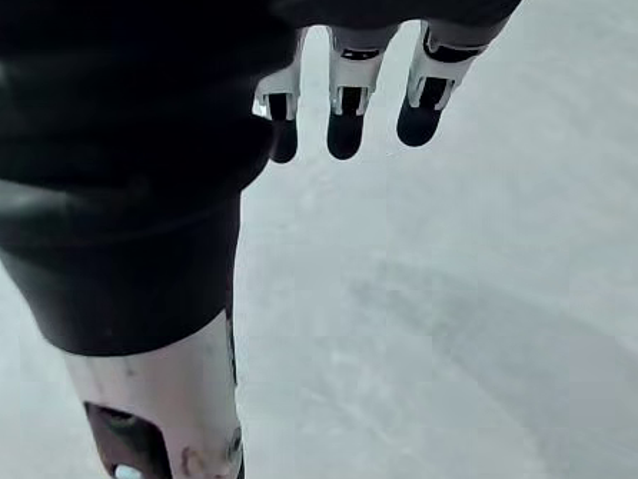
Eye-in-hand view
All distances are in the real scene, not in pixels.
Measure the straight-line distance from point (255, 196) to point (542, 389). The distance is about 17.6 cm.
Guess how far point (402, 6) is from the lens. Approximately 7.3 cm.
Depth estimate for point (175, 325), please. Estimated at 5.9 cm.
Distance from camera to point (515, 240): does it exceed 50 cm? nope
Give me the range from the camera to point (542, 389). Approximately 21.8 cm.
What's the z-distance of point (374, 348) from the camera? Maybe 21.4 cm.
